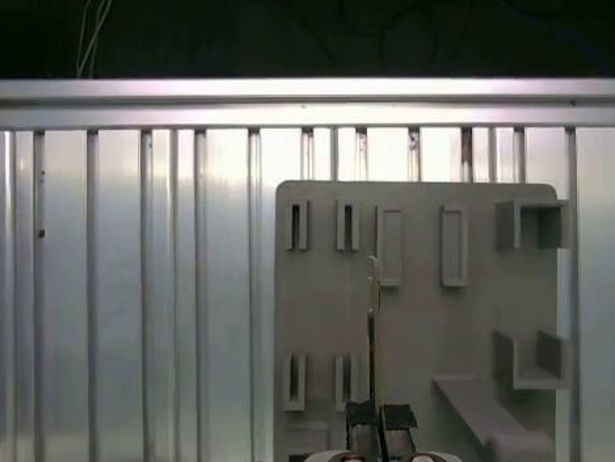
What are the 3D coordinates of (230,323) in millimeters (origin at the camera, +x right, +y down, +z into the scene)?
(-57, 68, 389)

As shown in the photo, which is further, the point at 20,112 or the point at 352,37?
the point at 352,37

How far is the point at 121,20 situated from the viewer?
1239mm

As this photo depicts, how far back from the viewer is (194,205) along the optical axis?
15.48 inches

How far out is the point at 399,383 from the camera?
375 millimetres

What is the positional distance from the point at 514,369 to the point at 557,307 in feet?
0.249

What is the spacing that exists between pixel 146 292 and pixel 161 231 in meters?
0.046

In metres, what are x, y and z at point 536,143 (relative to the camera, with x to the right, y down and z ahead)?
(0.173, -0.066, 0.381)

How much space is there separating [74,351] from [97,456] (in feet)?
0.260

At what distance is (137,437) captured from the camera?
1.282ft

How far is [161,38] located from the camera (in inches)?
48.48

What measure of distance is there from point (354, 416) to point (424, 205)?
0.810 ft

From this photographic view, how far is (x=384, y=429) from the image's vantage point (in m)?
0.138

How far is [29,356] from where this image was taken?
394 mm

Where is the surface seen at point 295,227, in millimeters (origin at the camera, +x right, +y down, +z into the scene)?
(-8, -2, 365)

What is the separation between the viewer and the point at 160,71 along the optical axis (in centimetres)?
123.0

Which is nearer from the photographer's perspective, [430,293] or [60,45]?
[430,293]

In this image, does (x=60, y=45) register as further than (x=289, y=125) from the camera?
Yes

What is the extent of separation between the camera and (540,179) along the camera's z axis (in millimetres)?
379

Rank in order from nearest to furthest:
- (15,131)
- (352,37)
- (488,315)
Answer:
(488,315)
(15,131)
(352,37)

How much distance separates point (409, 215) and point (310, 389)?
14.5cm

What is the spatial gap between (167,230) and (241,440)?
16.5cm

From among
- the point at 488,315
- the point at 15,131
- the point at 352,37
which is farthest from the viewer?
the point at 352,37
